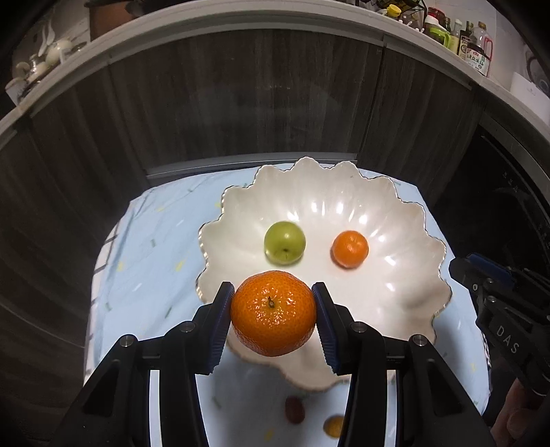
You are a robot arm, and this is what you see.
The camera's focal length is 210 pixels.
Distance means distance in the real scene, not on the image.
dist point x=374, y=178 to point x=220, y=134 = 351 millimetres
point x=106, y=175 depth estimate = 455 millimetres
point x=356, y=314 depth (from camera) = 219 millimetres
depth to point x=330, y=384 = 132 millimetres
